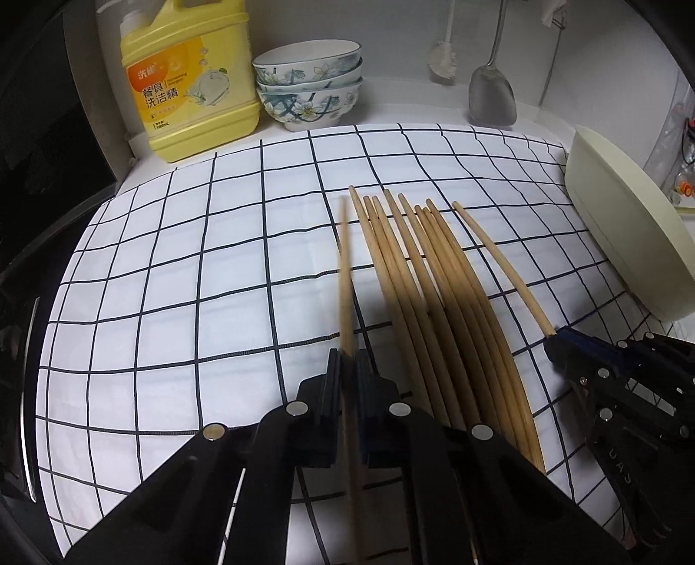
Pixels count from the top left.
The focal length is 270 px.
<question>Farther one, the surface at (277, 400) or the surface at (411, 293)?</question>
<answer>the surface at (411, 293)</answer>
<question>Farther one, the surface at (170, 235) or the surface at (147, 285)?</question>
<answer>the surface at (170, 235)</answer>
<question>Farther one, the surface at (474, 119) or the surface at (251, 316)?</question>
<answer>the surface at (474, 119)</answer>
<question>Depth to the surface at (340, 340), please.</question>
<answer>0.131 m</answer>
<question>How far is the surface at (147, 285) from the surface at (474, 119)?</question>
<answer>0.427 m</answer>
